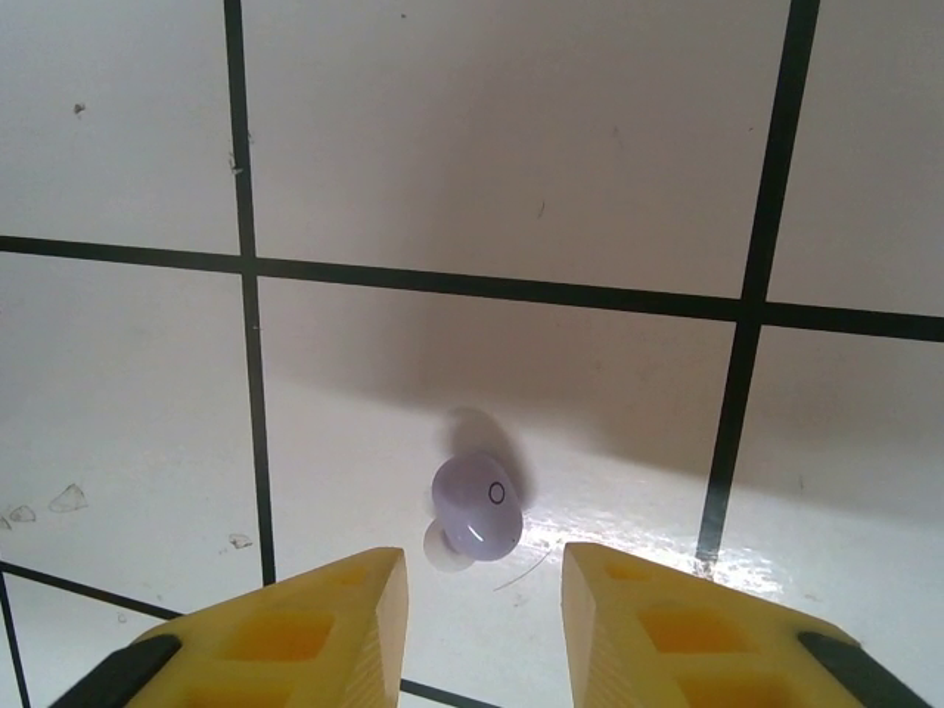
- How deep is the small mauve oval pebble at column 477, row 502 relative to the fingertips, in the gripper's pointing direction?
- Around 0.8 in
